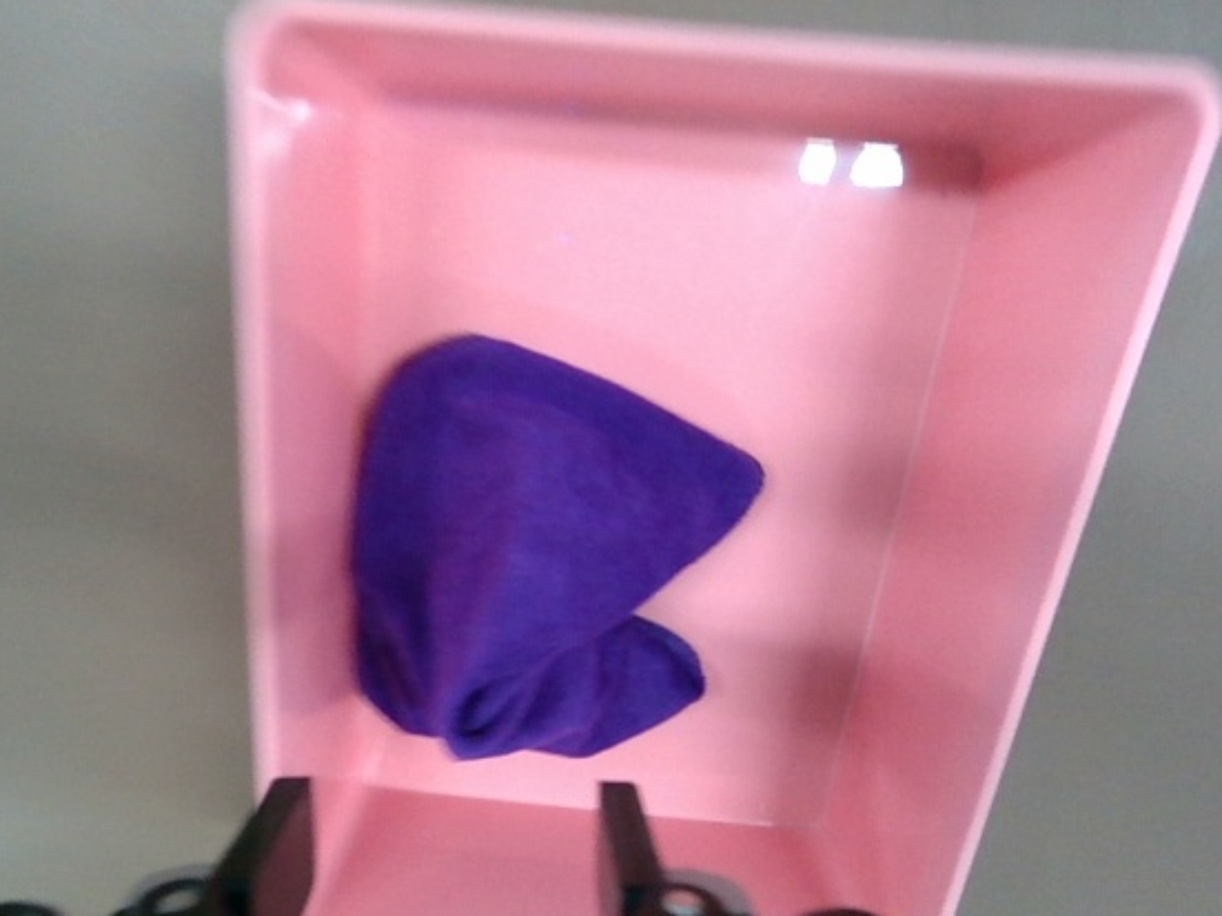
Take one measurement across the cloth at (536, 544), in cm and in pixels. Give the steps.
Actual size ≈ 15.1 cm
Edges: (473, 760), (587, 370)
Apparent size = √((587 − 473)² + (760 − 370)²) = 406 px
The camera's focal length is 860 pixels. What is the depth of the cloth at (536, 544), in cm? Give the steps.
Depth = focal length × actual size ÷ apparent size = 860 × 15.1 ÷ 406 = 32.0 cm
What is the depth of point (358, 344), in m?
0.329
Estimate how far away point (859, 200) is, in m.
0.306
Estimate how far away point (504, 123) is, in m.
0.303
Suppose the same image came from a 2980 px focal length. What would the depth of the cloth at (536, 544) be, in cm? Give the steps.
Depth = focal length × actual size ÷ apparent size = 2980 × 15.1 ÷ 406 = 110.8 cm
